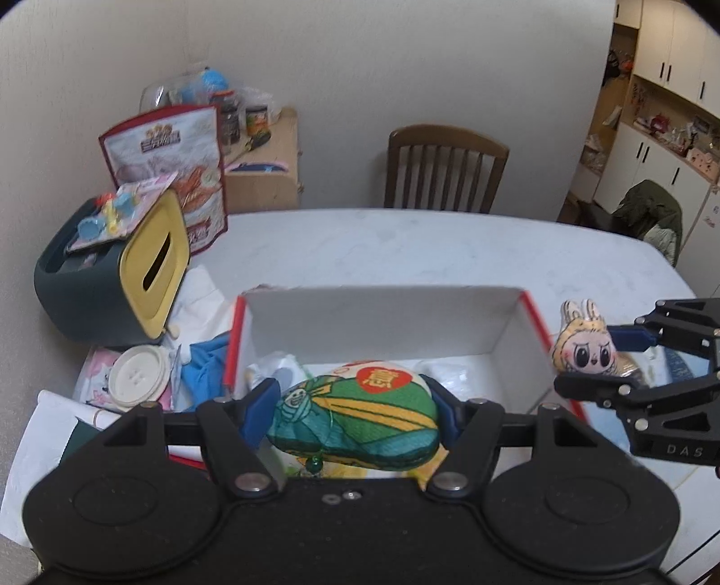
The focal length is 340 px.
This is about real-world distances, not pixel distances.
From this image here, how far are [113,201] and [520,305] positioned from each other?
1.450 feet

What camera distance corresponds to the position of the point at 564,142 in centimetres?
113.7

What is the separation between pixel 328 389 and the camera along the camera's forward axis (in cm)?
12.5

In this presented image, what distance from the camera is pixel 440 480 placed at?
0.059m

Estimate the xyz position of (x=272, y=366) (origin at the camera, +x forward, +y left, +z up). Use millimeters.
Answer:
(283, 70, -51)

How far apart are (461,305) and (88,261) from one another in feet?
1.227

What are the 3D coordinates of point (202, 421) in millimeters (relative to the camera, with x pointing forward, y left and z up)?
(84, 42, -32)

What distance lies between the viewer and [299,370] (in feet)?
0.952

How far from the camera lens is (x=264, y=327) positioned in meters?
0.313

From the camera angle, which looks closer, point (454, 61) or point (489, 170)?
point (454, 61)

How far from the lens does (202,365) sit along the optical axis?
31.0 cm

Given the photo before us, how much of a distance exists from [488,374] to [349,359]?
0.162 metres

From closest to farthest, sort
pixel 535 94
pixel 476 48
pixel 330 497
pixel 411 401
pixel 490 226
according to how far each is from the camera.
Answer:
pixel 330 497
pixel 411 401
pixel 490 226
pixel 476 48
pixel 535 94

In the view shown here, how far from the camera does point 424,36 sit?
822 millimetres

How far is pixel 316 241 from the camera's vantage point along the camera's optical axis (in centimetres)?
52.2

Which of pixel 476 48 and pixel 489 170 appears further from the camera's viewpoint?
pixel 489 170

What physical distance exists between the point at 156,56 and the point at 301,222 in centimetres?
59.7

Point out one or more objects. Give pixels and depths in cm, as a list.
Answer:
- doll (585, 346): 16.4 cm
- chair (450, 165): 111.4 cm
- white lid (135, 375): 30.3 cm
- green embroidered pouch (360, 418): 11.2 cm
- snack bag (180, 157): 38.1 cm
